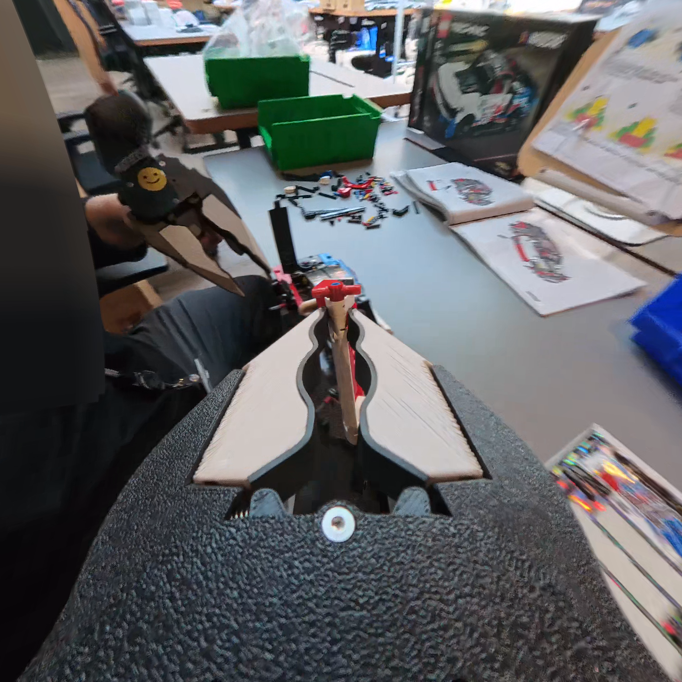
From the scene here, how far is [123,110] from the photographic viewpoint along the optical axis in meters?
0.22

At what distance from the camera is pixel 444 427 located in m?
0.07

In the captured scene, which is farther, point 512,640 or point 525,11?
point 525,11

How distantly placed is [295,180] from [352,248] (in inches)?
12.46

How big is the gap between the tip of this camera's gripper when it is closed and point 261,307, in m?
0.52

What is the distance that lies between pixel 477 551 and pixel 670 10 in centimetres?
82.6

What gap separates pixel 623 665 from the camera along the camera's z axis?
0.04 metres

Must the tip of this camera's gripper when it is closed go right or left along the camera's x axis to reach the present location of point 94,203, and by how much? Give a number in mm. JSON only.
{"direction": "left", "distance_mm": 300}

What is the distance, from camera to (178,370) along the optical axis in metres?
0.44

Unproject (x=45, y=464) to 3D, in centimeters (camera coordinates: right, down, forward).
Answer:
(-22.7, 9.5, 22.0)

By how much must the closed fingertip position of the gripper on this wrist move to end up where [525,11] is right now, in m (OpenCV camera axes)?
(0.367, -0.640, 0.414)

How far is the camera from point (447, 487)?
0.06 meters

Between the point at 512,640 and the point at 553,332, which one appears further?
the point at 553,332

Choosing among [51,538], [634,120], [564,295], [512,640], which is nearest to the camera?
[512,640]

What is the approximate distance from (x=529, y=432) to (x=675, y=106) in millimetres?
569

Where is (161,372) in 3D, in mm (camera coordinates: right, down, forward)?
(-251, 44, 401)

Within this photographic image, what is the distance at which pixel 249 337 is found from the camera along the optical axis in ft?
2.02

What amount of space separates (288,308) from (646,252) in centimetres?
64.5

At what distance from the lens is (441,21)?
2.360 feet

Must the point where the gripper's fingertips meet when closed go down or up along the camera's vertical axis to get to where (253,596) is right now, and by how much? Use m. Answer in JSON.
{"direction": "down", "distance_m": 0.052}

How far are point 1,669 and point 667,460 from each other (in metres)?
0.59

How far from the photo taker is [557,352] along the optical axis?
377 millimetres

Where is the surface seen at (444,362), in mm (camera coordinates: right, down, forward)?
(133, 28, 369)

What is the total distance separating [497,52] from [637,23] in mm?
244

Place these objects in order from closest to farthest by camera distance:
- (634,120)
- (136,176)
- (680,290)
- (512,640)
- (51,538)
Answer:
(512,640) → (51,538) → (136,176) → (680,290) → (634,120)

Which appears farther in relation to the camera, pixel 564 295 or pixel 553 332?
pixel 564 295

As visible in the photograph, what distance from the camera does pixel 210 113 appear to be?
2.579ft
